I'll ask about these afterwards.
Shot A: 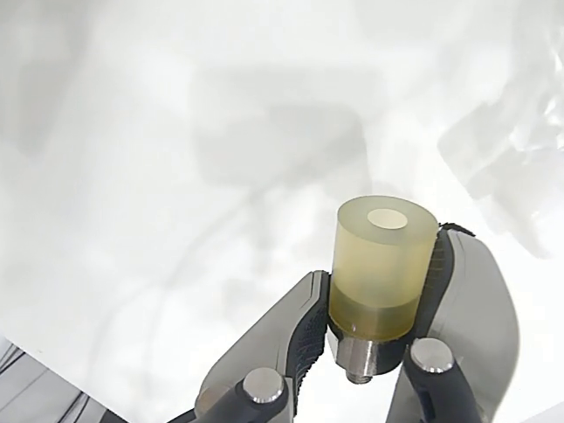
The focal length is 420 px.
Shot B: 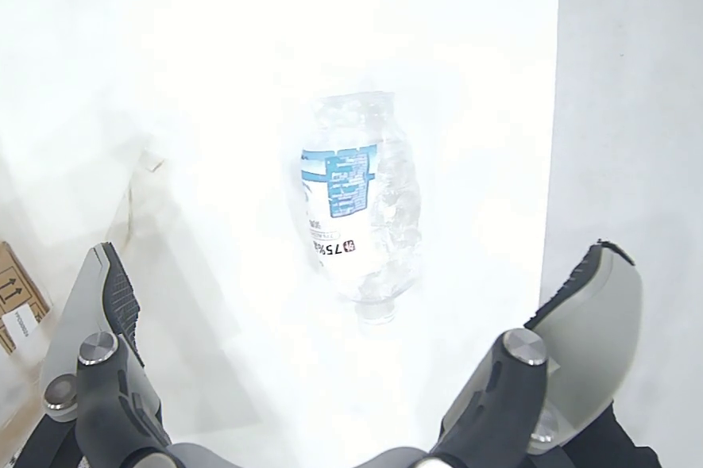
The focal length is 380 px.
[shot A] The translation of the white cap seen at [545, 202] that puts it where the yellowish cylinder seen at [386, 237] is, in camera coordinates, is 5.5 cm to the left, 1.1 cm down and 2.8 cm back.
